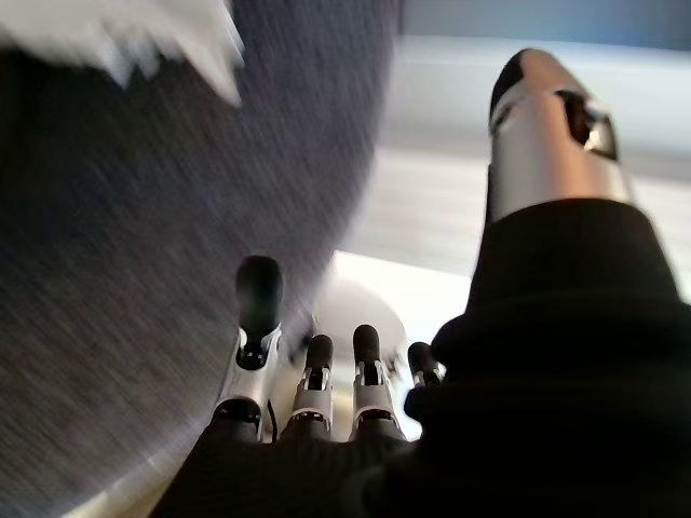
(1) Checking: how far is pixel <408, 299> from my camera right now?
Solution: 1211 mm
